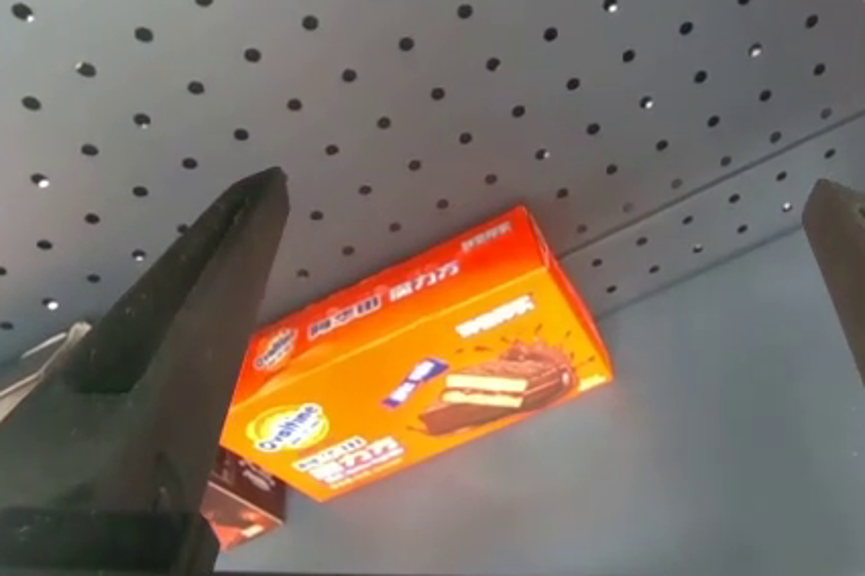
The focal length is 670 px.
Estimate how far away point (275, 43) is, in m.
0.231
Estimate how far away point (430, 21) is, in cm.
23.8
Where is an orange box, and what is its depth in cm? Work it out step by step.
Pixel: (448, 347)
Opposite edges: (232, 450), (572, 289)
Apparent span = sqrt((572 - 232)^2 + (450 - 289)^2) = 376 px
Actual span ≈ 17.4 cm
Depth = focal length * actual span / apparent span = 670 * 17.4 / 376 = 31.0 cm
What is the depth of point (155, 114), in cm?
23.9
